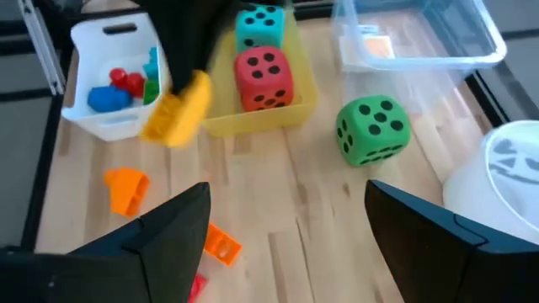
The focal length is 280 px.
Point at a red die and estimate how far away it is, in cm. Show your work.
Location: (264, 82)
Edge pixels: (236, 82), (291, 73)
Span in pixels = √((291 - 236)² + (82 - 73)²) = 56 px
Real span ≈ 8.2 cm
Distance = focal length · real span / span in pixels = 280 · 8.2 / 56 = 41.0 cm
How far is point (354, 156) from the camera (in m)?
0.392
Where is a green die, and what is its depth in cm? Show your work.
Location: (373, 122)
Edge pixels: (338, 140), (407, 117)
Span in pixels = √((407 - 338)² + (140 - 117)²) = 73 px
Real span ≈ 10.1 cm
Distance = focal length · real span / span in pixels = 280 · 10.1 / 73 = 38.7 cm
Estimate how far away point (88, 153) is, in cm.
43.5
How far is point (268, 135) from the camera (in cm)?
45.0
